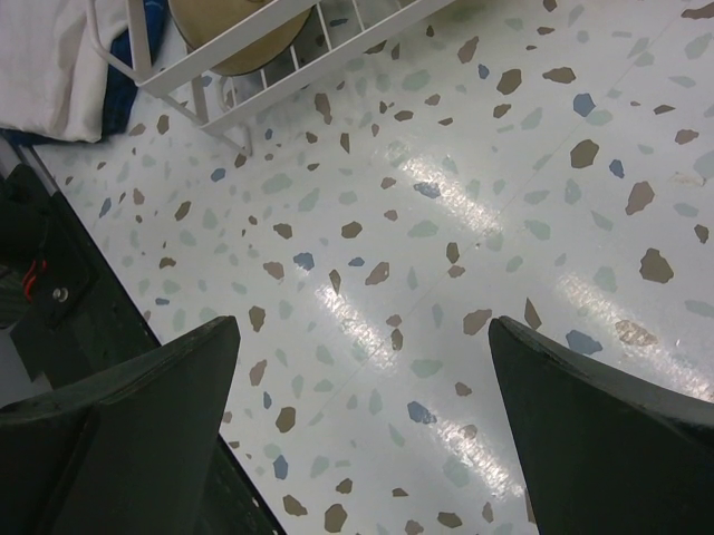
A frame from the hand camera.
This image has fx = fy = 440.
1. Depth of the tan bowl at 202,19 from the viewer? Use a full sentence.
Along the camera's viewing axis, the tan bowl is 28.6 centimeters out.
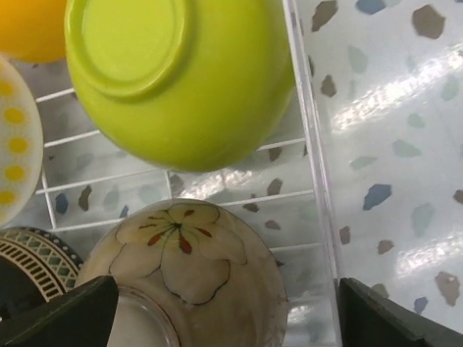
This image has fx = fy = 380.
2. Depth of the lime green bowl at 180,72 from the viewer? Use a full sentence.
Along the camera's viewing axis, the lime green bowl at 180,72 is 14.2 centimeters out.
